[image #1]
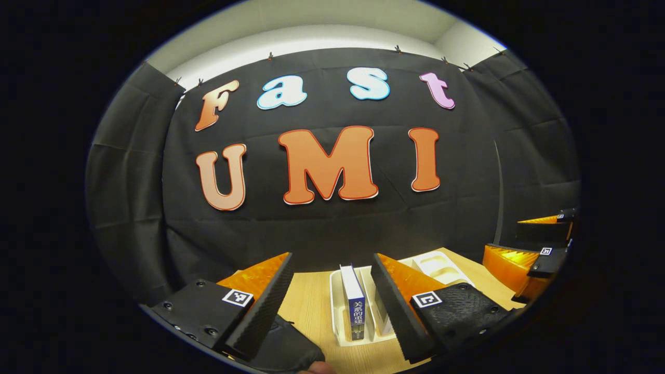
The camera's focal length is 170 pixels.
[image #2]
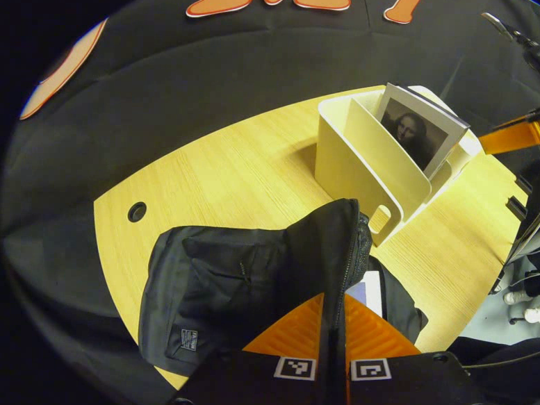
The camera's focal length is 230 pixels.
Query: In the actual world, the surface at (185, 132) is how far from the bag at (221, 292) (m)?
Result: 0.461 m.
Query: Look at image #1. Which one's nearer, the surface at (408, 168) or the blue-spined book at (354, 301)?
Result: The blue-spined book at (354, 301).
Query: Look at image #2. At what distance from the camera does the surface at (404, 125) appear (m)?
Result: 0.312 m.
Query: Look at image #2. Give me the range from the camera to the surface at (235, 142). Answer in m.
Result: 0.580 m.
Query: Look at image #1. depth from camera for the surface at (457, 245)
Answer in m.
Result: 0.684 m.
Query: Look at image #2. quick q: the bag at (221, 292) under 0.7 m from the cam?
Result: Yep.
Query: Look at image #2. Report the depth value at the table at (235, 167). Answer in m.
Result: 0.525 m.
